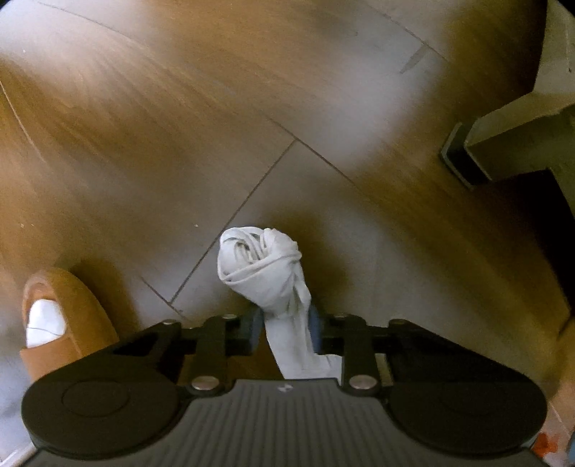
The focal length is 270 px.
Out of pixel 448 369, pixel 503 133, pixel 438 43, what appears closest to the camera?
pixel 448 369

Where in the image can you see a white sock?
[45,323]

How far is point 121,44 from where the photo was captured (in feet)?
0.508

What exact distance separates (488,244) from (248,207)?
0.566 feet

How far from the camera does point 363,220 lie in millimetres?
160

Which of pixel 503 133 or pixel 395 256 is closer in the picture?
pixel 503 133

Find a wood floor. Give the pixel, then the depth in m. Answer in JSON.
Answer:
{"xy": [179, 143], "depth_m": 0.161}

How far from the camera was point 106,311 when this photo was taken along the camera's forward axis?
17.5 cm

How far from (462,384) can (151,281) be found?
0.183 metres

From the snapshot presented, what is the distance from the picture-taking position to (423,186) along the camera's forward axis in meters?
0.156

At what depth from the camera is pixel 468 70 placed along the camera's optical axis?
14.5cm

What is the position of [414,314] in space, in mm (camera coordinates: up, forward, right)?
(-50, 164, 88)

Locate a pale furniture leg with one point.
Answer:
(520, 143)

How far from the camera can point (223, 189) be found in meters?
0.162

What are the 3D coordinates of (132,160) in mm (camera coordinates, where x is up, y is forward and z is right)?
(57, 164, -107)

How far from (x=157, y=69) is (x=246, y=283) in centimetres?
16.9

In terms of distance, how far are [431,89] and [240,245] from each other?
0.168 metres

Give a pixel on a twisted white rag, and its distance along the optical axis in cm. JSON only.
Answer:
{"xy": [266, 272], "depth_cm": 13.4}

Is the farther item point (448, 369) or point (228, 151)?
point (228, 151)

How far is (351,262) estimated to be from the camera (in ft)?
0.533

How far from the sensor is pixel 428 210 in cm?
15.7

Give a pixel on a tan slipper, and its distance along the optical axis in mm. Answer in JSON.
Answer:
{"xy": [68, 323], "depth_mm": 136}
